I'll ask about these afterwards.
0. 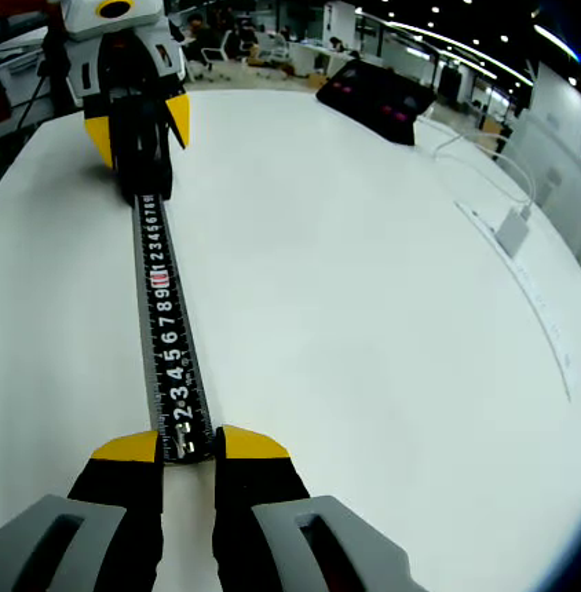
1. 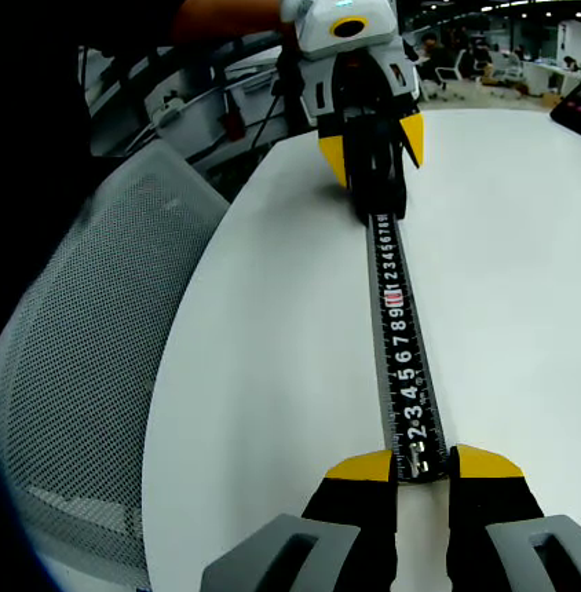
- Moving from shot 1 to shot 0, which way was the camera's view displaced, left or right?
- Right.
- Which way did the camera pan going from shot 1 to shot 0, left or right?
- Right.
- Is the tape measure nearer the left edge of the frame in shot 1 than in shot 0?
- No.
